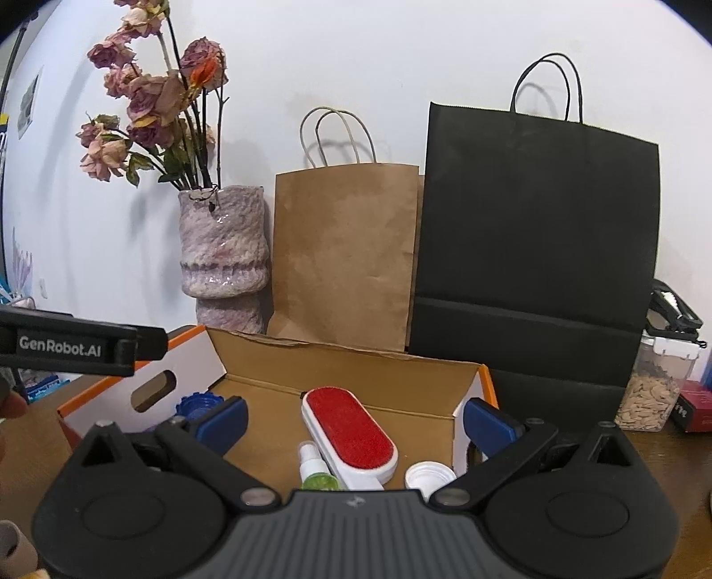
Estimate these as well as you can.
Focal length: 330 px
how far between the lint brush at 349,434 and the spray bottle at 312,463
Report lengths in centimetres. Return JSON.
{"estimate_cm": 4.4}
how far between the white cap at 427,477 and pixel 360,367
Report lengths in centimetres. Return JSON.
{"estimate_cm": 14.0}
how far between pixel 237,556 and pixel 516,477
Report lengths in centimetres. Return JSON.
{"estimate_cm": 6.1}
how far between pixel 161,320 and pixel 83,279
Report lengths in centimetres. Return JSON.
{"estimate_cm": 44.4}
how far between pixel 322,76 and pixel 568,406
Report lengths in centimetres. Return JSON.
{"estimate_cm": 52.9}
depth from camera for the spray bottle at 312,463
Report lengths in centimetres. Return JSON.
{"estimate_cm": 23.3}
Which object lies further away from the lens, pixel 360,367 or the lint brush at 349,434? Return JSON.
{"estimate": "pixel 360,367"}
